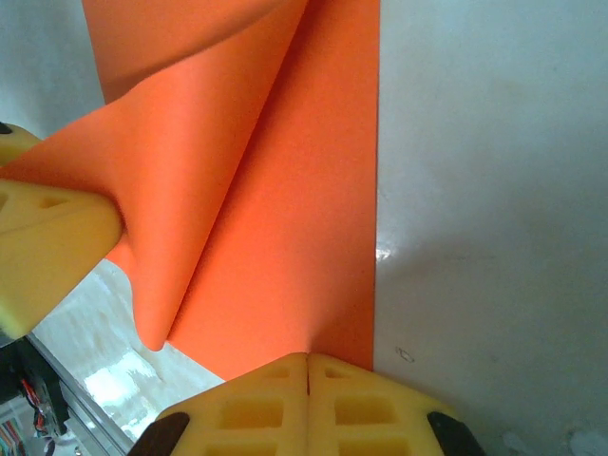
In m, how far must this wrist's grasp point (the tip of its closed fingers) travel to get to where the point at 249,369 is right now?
0.026

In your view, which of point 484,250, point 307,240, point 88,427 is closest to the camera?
point 484,250

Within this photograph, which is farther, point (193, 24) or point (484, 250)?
point (193, 24)

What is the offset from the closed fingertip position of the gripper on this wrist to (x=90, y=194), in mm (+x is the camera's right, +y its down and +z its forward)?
(-57, -45, 5)

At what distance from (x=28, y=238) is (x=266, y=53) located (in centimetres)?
6.8

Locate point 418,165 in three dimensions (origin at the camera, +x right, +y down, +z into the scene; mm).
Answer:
(19, -11, 61)

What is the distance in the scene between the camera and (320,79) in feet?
0.222

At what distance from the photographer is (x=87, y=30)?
0.117m

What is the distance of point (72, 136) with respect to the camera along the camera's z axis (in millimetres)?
87

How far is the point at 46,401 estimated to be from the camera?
0.331 meters

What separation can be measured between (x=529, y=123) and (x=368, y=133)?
2.5 centimetres

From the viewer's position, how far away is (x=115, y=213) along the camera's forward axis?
10.2 centimetres

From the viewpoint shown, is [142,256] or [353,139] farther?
[142,256]

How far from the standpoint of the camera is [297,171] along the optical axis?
77mm

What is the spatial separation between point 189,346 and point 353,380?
77mm

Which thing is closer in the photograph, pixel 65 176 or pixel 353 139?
pixel 353 139

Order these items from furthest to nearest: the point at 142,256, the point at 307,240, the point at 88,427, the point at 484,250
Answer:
the point at 88,427
the point at 142,256
the point at 307,240
the point at 484,250

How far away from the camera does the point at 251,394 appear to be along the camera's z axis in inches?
2.80

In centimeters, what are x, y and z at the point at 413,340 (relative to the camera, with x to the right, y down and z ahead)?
(2.1, 2.1, 7.2)

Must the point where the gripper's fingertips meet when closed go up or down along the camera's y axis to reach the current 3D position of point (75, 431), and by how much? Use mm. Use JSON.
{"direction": "down", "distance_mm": 139}

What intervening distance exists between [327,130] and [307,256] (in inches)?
1.10

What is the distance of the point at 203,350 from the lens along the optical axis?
126 millimetres

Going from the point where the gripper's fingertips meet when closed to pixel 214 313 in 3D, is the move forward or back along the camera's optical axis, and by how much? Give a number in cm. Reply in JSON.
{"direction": "forward", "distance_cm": 2.2}

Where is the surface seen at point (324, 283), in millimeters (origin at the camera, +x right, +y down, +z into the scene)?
(4, 11, 82)

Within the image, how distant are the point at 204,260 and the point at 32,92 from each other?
0.125m

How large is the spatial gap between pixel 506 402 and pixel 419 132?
48mm

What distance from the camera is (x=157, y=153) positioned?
0.078 metres
